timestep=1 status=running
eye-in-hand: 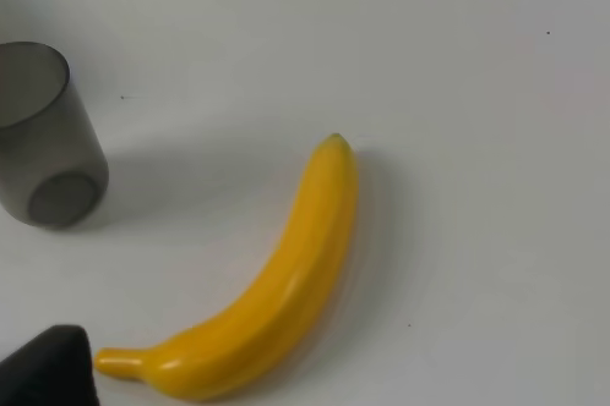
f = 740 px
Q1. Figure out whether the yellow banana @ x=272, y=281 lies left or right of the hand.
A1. left

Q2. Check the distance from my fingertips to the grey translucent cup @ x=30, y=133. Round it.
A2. roughly 33 cm

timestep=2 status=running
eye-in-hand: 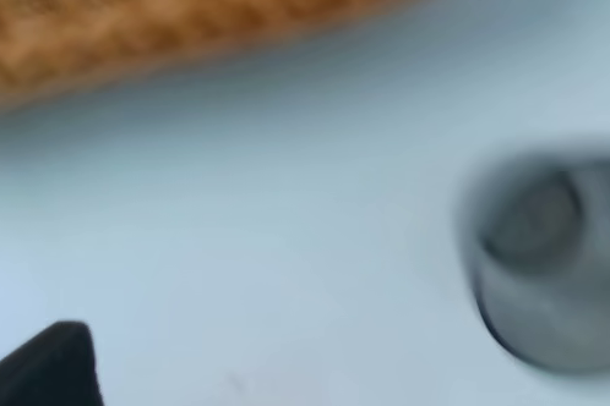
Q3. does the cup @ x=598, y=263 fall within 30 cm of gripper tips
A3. yes

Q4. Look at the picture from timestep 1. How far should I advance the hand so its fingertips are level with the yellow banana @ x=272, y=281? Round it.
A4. roughly 23 cm

